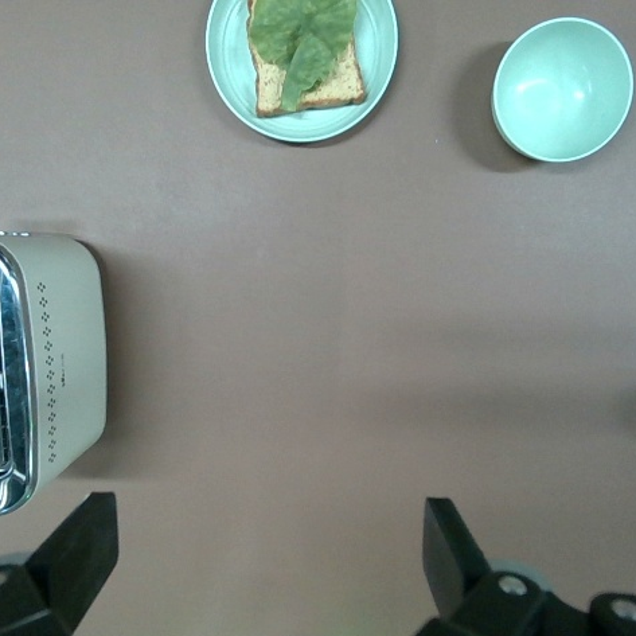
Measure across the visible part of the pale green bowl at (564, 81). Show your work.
Real span: about 13.2 cm
Edge pixels: (494, 89), (632, 89)
Span in the image = 632 - 494 = 138 px
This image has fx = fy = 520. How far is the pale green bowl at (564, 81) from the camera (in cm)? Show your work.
Distance from the camera = focal length * real span / span in the image = 520 * 13.2 / 138 = 49.7 cm
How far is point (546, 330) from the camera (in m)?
0.595
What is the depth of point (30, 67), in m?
0.567
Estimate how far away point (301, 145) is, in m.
0.573
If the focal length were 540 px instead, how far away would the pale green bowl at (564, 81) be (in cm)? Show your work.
Distance from the camera = focal length * real span / span in the image = 540 * 13.2 / 138 = 51.7 cm
